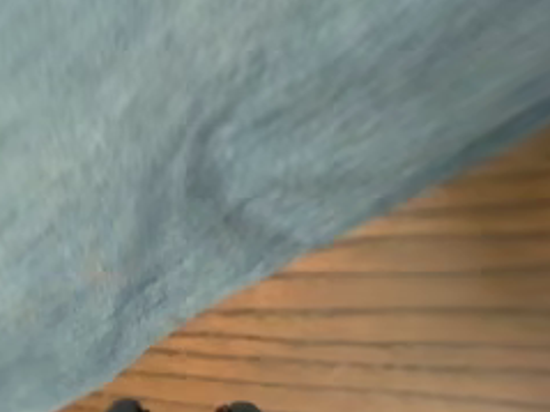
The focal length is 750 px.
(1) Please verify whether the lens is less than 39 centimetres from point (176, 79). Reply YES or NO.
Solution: YES
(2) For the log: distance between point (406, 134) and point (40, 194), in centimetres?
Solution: Just about 12.1 centimetres.
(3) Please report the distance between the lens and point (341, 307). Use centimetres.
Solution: The depth is 21.3 centimetres.
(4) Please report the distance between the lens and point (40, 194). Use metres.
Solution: It's about 0.242 metres away.
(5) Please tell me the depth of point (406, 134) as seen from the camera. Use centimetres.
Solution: I'd say 19.8 centimetres.
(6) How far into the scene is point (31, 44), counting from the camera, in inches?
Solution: Depth: 9.1 inches.
